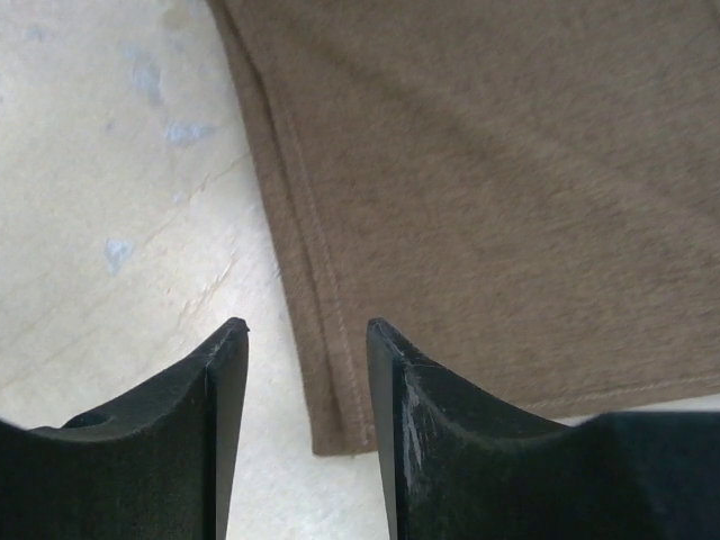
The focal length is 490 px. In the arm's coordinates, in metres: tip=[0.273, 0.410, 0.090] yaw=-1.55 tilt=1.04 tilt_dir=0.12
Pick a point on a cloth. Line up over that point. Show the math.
Cloth: at (515, 156)
Spot straight below the gripper: (332, 333)
Offset right in the image ≈ 0.081 m
Offset up in the image ≈ 0.076 m
Image right, in the arm's axes = (cos(yaw), sin(yaw)) = (cos(-1.55), sin(-1.55)) = (0.021, -1.000)
Image up, in the arm's axes = (-sin(yaw), cos(yaw)) = (1.000, 0.021)
Move = offset right × image right + offset up × image up = 0.081 × (0.021, -1.000) + 0.076 × (1.000, 0.021) = (0.078, -0.079) m
Goal = tip + move = (0.273, 0.410) + (0.078, -0.079) = (0.351, 0.331) m
Length of the move = √(0.078² + (-0.079)²) = 0.111 m
Lined up before the move (within 0.02 m)? 0.111 ≥ 0.02, so no
